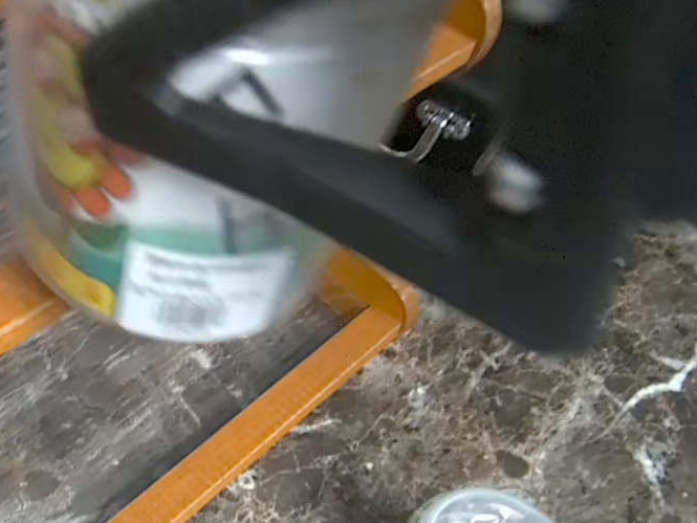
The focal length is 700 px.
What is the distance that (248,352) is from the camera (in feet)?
1.30

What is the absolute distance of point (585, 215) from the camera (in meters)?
0.10

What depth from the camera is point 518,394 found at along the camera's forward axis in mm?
452

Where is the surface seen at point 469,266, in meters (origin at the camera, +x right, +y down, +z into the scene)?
(0.014, 0.001, 0.105)

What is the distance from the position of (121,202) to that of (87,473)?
0.21 metres

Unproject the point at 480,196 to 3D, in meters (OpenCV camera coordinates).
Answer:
(0.015, -0.007, 0.104)

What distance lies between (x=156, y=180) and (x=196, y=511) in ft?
0.68

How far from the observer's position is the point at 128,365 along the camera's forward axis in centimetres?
36.0

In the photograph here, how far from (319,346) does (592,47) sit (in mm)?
343

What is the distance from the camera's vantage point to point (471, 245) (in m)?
0.10

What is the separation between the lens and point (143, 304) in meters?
0.15

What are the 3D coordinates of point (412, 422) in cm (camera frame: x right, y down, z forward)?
(3.0, 8.2, 40.9)

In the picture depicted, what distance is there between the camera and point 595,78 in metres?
0.09

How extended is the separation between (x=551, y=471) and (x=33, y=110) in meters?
0.36

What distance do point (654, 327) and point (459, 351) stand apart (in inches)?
5.35

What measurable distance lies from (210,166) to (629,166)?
54 mm

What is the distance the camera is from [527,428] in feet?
1.44

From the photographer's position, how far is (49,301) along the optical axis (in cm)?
17.9
